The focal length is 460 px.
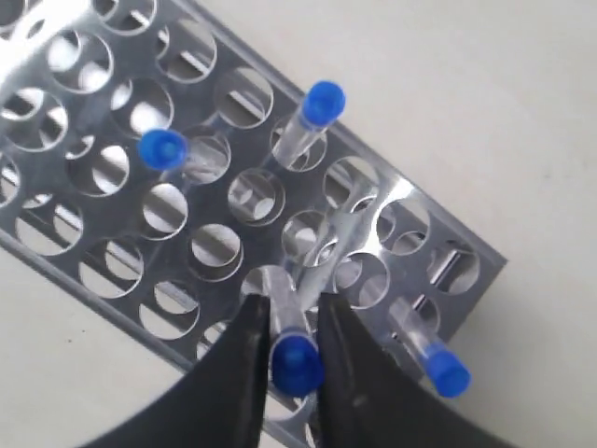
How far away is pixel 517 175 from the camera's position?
0.925ft

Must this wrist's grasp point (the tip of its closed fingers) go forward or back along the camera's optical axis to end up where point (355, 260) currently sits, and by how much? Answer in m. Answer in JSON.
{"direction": "forward", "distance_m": 0.064}

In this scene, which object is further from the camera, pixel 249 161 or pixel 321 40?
pixel 321 40

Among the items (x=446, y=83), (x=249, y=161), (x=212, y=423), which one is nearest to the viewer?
(x=212, y=423)

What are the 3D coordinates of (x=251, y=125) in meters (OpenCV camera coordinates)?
(-0.019, -0.032, 0.186)

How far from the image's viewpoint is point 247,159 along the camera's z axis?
0.171 meters

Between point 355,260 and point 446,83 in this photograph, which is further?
point 446,83

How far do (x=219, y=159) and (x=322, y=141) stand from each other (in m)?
0.040

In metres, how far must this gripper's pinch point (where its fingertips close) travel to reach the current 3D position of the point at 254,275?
0.061

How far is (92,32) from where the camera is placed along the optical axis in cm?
16.2

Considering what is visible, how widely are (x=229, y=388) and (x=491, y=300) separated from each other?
0.247m

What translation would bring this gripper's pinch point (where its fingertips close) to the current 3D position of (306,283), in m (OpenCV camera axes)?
(0.004, -0.002, 0.058)

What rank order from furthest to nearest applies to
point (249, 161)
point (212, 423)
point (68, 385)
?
point (68, 385) > point (249, 161) > point (212, 423)

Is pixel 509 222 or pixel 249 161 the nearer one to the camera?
pixel 249 161

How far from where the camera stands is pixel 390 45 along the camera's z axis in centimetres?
26.8

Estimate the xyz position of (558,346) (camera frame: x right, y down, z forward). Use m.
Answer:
(0.162, 0.088, 0.289)

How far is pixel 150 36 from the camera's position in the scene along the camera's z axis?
6.48 inches

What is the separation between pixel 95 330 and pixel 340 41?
0.210 m

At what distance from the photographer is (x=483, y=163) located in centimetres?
27.9

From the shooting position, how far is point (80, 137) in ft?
0.542

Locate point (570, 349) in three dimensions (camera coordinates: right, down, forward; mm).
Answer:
(171, 90, 290)

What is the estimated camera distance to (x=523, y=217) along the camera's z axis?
28.4 cm

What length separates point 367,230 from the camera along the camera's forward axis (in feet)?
0.588

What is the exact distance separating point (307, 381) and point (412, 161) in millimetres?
194

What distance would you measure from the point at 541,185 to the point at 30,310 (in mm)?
301

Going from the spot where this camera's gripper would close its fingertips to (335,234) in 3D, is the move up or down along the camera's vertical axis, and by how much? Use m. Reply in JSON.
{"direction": "up", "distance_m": 0.020}

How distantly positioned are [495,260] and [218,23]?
141 mm
